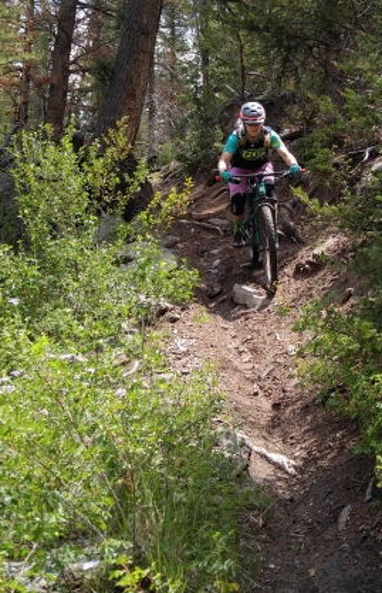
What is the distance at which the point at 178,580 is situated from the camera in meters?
3.51

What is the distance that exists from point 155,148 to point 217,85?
10157 millimetres

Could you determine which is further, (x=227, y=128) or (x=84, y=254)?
(x=227, y=128)

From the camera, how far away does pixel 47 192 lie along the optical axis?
7.28m

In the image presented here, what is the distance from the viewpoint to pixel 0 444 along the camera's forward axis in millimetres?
3902

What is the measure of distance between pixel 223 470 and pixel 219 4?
776cm

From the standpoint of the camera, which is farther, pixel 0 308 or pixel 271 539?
pixel 0 308

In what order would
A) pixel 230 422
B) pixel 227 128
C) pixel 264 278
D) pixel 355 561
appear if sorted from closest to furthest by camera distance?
pixel 355 561 < pixel 230 422 < pixel 264 278 < pixel 227 128

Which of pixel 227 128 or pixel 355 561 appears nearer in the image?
pixel 355 561

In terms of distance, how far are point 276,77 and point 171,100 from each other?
44.4 feet

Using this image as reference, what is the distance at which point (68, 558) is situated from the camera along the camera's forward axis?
3.33m

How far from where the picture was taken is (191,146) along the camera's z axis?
1471 cm

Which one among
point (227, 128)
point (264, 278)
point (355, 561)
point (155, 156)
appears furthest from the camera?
point (155, 156)

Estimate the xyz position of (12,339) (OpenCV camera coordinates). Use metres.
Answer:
(-1.14, 0.27, 4.73)

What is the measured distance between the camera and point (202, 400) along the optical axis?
512 cm

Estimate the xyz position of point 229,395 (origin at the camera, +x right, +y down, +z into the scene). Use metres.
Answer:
(0.35, 0.88, 6.61)

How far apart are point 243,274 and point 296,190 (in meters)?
4.77

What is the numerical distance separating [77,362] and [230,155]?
4.64 metres

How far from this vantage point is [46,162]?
7.36m

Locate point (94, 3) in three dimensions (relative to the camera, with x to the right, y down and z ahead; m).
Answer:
(-2.68, -8.13, 19.77)

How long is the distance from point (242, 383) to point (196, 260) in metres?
3.94

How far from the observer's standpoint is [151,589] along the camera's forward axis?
3.57 m

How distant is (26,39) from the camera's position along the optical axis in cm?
1874
